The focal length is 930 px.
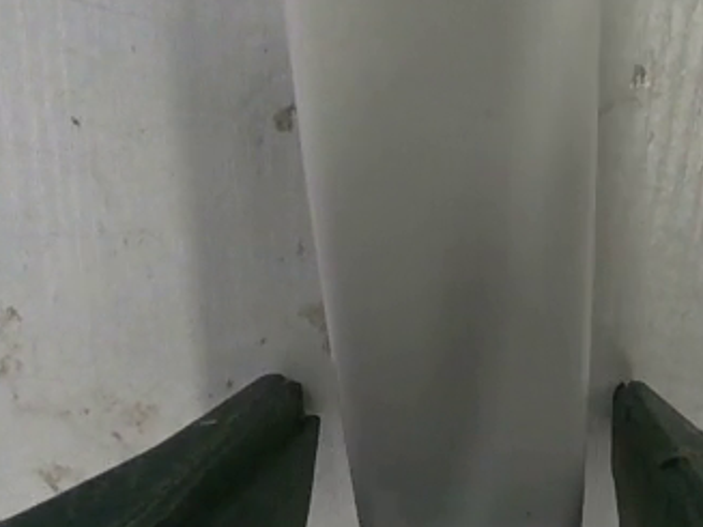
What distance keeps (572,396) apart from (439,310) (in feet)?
0.068

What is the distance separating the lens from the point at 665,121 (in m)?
0.129

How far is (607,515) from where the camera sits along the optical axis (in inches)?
6.14

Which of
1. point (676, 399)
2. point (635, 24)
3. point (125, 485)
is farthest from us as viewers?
point (676, 399)

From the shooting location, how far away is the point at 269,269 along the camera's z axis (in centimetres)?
14.6

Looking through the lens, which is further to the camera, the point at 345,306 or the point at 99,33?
the point at 99,33

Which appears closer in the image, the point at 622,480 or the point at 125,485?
the point at 125,485

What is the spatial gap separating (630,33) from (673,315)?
0.044m

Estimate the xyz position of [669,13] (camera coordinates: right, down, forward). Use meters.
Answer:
(0.044, -0.034, 0.123)

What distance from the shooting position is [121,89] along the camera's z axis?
0.138 m

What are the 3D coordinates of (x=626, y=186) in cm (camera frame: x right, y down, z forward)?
(4.1, -1.1, 13.3)

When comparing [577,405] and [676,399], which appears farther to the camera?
[676,399]

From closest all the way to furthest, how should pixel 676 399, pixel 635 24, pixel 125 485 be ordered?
pixel 125 485, pixel 635 24, pixel 676 399

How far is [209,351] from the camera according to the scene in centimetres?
15.3

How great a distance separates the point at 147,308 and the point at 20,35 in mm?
43

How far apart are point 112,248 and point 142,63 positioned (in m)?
0.029

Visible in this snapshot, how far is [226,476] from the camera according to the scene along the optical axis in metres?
0.107

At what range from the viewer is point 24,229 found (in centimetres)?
14.9

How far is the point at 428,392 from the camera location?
0.111 m

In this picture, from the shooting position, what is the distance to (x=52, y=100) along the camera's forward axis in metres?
0.140

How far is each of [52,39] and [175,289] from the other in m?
0.040

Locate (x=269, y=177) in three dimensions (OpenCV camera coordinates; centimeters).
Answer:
(-1.1, -1.2, 14.0)

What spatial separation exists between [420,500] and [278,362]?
0.043 metres
